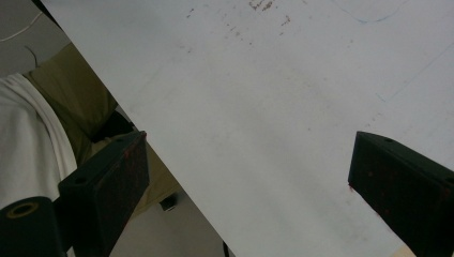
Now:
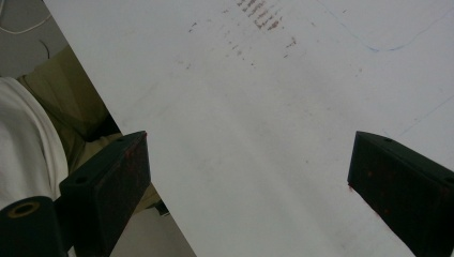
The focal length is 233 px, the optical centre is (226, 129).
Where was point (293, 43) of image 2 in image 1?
[288, 21]
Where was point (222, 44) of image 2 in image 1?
[220, 27]
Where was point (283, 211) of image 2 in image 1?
[290, 177]
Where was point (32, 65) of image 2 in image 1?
[21, 72]
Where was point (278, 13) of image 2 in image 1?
out of view
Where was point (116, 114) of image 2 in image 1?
[123, 101]
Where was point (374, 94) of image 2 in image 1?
[365, 62]
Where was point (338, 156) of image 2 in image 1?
[338, 122]
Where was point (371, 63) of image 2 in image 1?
[360, 34]
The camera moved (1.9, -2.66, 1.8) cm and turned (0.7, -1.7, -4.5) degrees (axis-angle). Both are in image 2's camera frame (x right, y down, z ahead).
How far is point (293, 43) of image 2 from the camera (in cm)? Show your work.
Match in image 1: (288, 21)
Lens distortion: small
Corrected for the turn = (288, 21) rotated by (-0.7, 1.7, 4.5) degrees = (303, 29)
Parallax in y = 29 - 43 = -14 px
Pixels from centre = 29 - 129 = -100 px
Depth = (focal length * move down - pixels from centre * move ahead) / parallax = (233 * (-2.66) - (-100) * 1.8) / (-14) = (-619.78 - (-180)) / (-14) = -439.78 / (-14) = 31.4 cm
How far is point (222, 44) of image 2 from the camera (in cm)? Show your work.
Match in image 1: (220, 27)
Lens distortion: small
Corrected for the turn = (220, 27) rotated by (-0.7, 1.7, 4.5) degrees = (235, 30)
Parallax in y = 30 - 44 = -14 px
Pixels from centre = 30 - 129 = -99 px
Depth = (focal length * move down - pixels from centre * move ahead) / parallax = (233 * (-2.66) - (-99) * 1.8) / (-14) = (-619.78 - (-178.2)) / (-14) = -441.58 / (-14) = 31.5 cm
